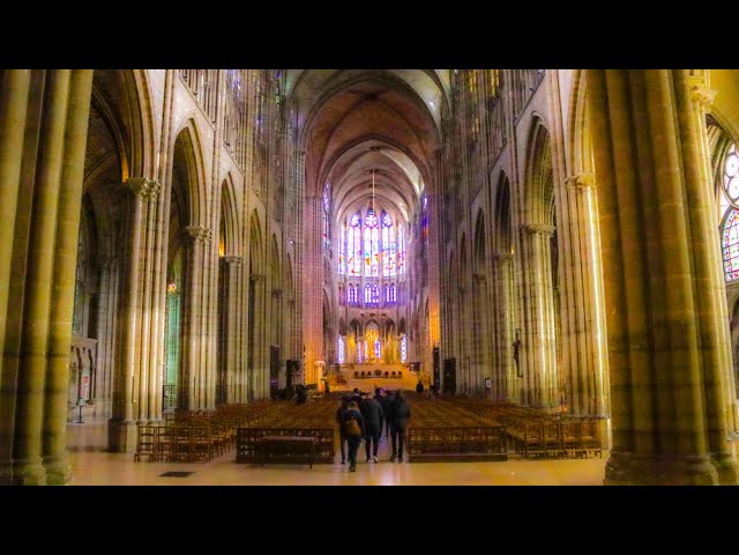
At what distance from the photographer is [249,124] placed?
95.2 ft

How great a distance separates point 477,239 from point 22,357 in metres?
26.7

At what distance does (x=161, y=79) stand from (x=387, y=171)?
52.1m

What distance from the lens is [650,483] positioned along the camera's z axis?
28.0 ft

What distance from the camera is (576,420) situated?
50.4 feet

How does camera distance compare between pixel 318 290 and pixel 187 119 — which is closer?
pixel 187 119

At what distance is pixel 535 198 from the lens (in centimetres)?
2180

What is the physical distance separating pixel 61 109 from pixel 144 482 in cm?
670

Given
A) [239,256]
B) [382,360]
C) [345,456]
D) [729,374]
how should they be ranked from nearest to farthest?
[729,374]
[345,456]
[239,256]
[382,360]

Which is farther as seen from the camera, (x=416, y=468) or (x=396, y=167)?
(x=396, y=167)

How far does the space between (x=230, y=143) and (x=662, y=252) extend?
2056cm

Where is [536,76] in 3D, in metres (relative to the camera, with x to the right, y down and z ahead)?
(5.85, -7.03, 19.80)

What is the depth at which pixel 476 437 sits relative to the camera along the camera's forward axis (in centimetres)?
1316

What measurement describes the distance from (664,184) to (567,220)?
7.65 metres

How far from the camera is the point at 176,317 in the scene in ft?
131

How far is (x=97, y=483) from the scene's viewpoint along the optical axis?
9852 mm

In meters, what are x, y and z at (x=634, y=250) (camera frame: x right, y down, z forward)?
(4.36, -0.45, 9.28)

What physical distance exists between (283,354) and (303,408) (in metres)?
16.7

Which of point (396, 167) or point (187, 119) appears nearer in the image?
point (187, 119)

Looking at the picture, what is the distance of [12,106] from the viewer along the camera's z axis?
356 inches

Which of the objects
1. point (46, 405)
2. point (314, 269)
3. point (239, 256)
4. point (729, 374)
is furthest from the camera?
point (314, 269)

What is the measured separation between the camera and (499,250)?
2727 cm

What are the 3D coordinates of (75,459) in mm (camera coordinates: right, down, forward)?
(-6742, 4172, 12945)
